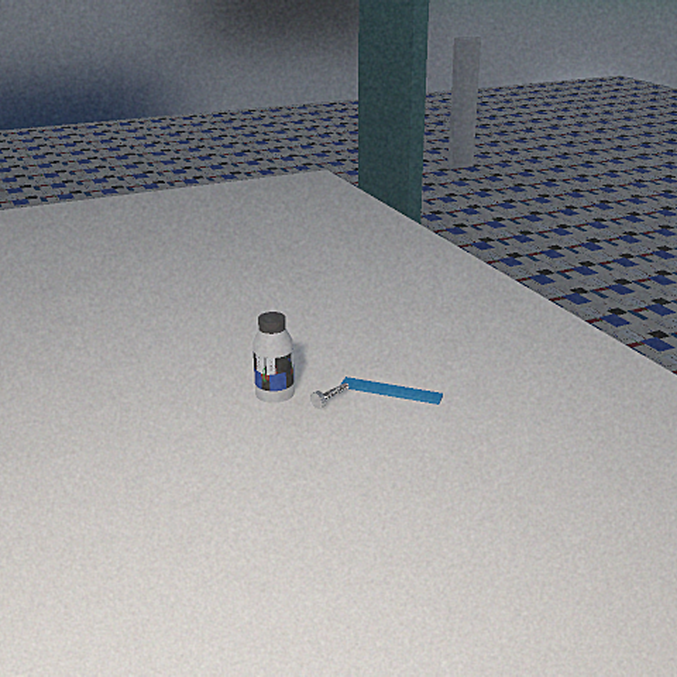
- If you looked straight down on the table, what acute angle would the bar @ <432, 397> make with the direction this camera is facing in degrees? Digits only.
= 70
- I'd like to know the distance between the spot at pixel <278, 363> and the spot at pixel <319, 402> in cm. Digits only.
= 6.3
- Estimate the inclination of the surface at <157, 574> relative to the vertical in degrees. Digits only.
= 90
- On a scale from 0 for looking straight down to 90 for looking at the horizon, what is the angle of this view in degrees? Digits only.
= 64
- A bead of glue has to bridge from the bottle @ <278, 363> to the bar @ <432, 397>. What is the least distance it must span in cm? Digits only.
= 5.4
